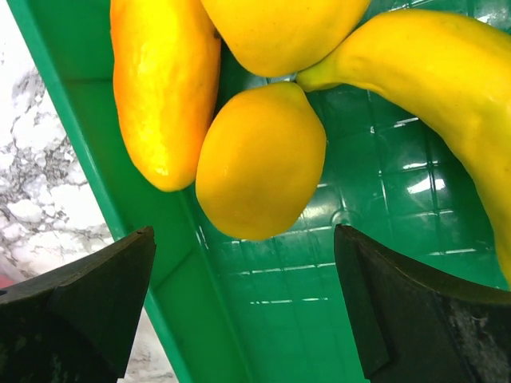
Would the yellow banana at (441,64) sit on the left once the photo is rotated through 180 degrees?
yes
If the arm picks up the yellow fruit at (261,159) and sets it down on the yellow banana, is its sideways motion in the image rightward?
yes
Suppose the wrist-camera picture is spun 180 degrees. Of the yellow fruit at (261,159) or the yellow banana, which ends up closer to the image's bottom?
the yellow banana
